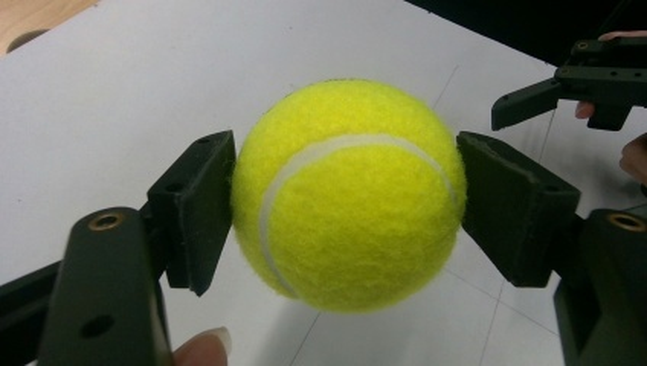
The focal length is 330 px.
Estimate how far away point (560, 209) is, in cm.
7.5
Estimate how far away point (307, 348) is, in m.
0.179
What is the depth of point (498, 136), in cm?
27.5
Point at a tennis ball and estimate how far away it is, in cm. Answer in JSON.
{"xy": [348, 179], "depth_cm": 7.8}
